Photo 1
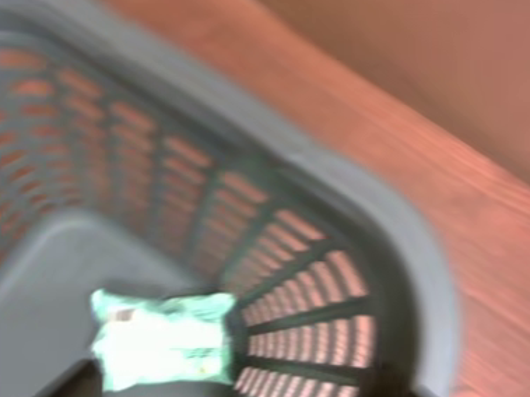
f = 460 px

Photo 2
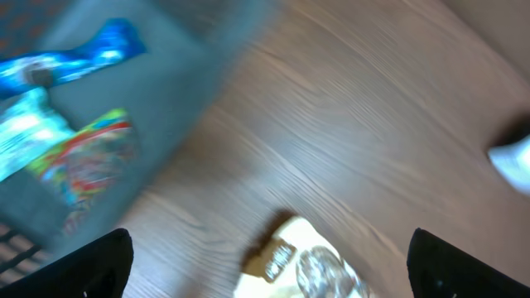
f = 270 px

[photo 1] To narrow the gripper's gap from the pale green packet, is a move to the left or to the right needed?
left
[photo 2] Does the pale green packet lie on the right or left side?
left
